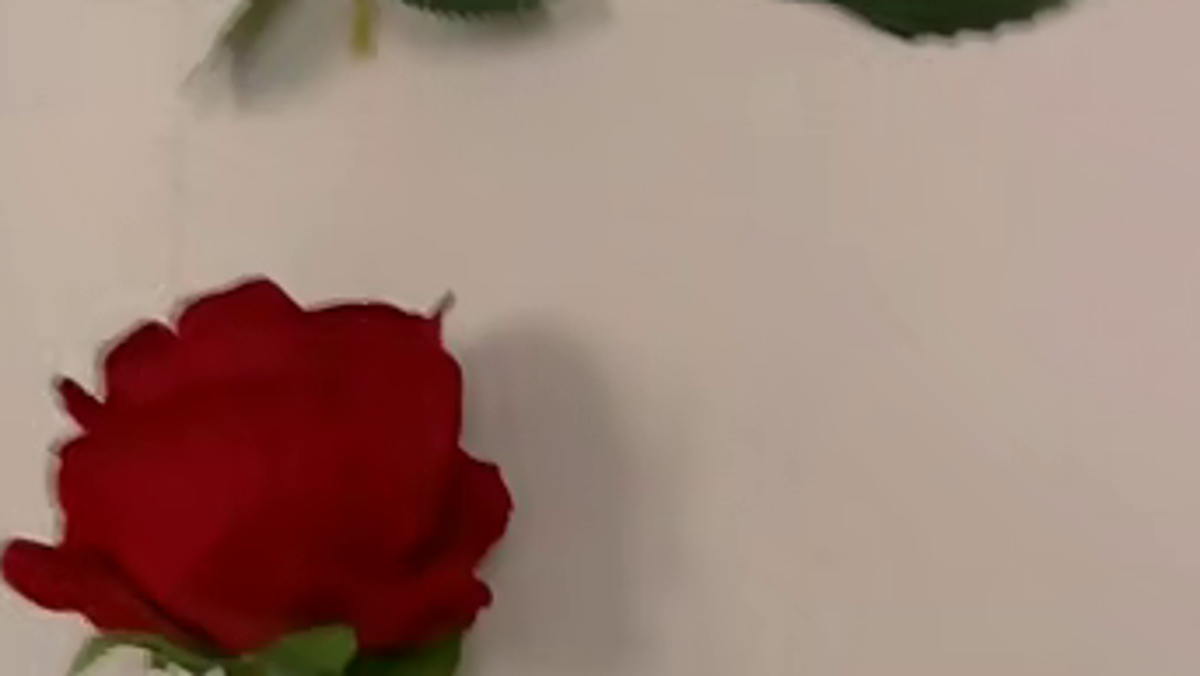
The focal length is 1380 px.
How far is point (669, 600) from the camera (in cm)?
26.6
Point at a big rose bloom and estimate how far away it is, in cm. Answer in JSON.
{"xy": [243, 467], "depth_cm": 22.0}
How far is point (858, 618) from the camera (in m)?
0.254
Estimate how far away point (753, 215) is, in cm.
27.2
